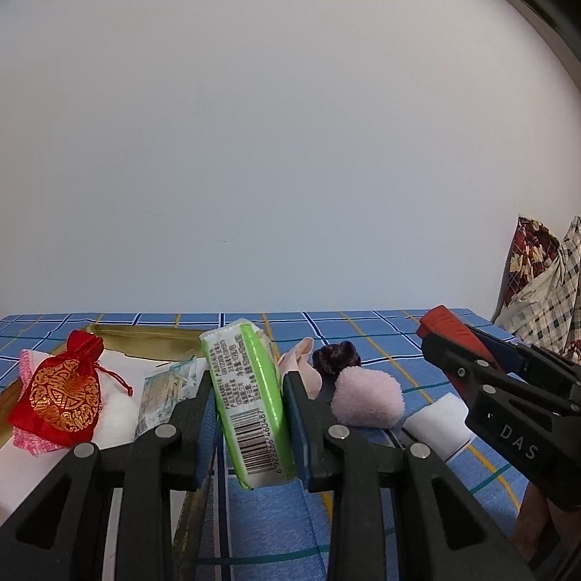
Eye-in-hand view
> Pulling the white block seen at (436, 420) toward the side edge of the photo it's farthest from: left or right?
Left.
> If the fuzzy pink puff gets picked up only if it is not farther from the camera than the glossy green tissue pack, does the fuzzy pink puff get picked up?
No.
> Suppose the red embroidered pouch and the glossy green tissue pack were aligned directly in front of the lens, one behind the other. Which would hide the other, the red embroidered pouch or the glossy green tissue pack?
The glossy green tissue pack.
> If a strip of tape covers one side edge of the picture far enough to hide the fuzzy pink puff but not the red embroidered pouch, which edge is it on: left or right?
Right.
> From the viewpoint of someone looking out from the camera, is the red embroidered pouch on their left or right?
Left.
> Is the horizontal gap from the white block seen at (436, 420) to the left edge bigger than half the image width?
Yes.
